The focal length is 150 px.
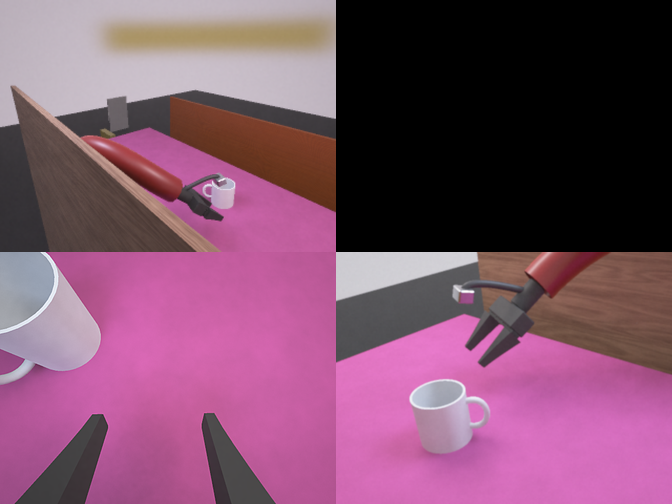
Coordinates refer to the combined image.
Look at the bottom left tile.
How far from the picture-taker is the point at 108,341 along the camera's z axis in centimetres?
20.3

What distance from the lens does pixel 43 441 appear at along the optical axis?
0.556 ft

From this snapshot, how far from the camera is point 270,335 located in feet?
0.72

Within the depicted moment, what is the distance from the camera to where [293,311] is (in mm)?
234

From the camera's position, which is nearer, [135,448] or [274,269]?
[135,448]

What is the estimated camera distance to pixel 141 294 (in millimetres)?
225

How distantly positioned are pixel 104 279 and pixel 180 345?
0.16m

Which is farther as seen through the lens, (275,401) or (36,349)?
(275,401)

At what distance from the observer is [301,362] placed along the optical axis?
21.3 cm

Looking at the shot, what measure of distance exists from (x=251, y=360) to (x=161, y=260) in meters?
0.22

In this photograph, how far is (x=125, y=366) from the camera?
19.6 cm

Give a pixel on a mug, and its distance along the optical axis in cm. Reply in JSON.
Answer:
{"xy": [52, 326], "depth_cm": 12.4}

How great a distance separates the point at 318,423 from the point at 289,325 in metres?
0.15

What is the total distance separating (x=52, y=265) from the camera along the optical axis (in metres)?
0.12

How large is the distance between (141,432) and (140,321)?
153mm

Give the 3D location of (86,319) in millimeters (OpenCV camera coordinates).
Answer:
(-91, -64, 162)

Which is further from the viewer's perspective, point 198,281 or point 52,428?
point 198,281

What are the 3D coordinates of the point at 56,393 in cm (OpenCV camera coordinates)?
(-13.9, 1.9, 18.3)
